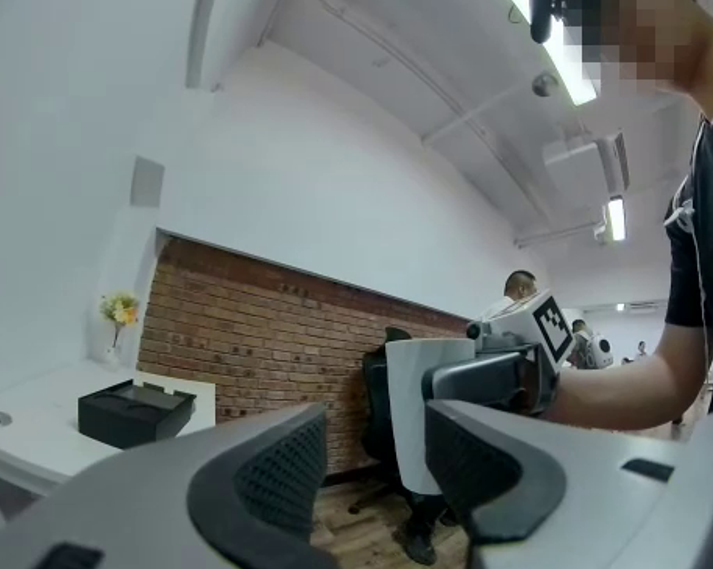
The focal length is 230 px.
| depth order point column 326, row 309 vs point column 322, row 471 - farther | point column 326, row 309 |
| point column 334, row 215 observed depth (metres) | 1.49 |
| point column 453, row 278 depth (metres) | 2.09 |
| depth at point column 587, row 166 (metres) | 1.42 |
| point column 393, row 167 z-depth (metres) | 1.83 |
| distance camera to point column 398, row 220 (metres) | 1.78 |
